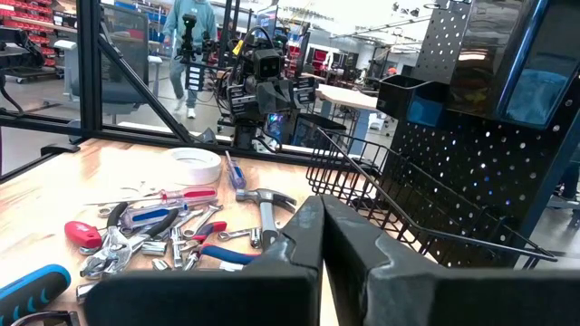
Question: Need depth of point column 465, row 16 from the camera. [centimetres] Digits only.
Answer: 42.8

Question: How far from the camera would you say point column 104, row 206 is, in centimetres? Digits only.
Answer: 41.4

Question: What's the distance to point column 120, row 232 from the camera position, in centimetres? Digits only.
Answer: 35.9

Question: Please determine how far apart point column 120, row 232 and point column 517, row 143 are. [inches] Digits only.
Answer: 18.9

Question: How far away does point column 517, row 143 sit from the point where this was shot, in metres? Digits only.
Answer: 0.329

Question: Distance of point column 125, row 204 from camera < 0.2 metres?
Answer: No

